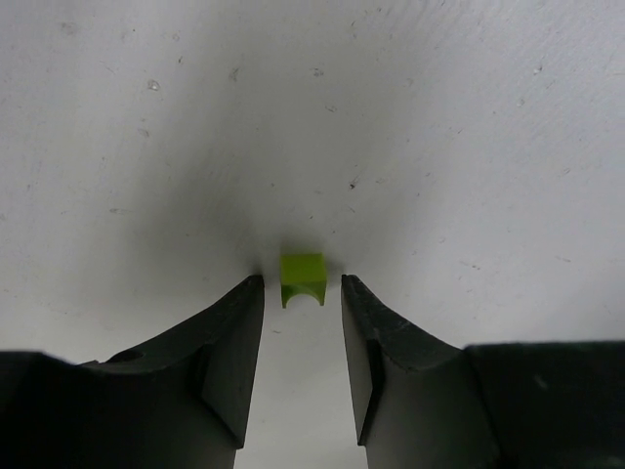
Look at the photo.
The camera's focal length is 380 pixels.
* **pixel 263,299/pixel 123,133 farther from lens:** pixel 263,299
* **range offset pixel 130,212 behind pixel 486,364:** 8.6 cm
* **camera-to-pixel 101,93 distance:** 9.3 cm
* **direct distance pixel 82,125–pixel 263,299:** 8.6 cm
* **range to pixel 583,42:** 9.9 cm
